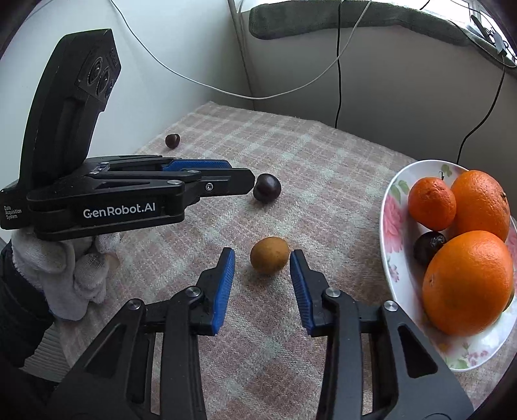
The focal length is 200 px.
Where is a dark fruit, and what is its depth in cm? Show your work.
Pixel: (268, 188)
Edges: (263, 202), (272, 175)
Size in pixels = sqrt((272 - 263)^2 + (202 - 175)^2) = 28 px
True size ≈ 2.5 cm
Depth = focal length * true size / size in pixels = 200 * 2.5 / 28 = 17.9 cm
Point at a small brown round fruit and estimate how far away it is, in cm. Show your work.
Pixel: (270, 253)
Edges: (251, 264), (288, 246)
Size in pixels = sqrt((288 - 251)^2 + (264 - 246)^2) = 41 px
True size ≈ 2.7 cm
Depth = focal length * true size / size in pixels = 200 * 2.7 / 41 = 13.2 cm
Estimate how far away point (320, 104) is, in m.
0.343
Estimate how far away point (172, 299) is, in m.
0.070
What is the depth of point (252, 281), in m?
0.135
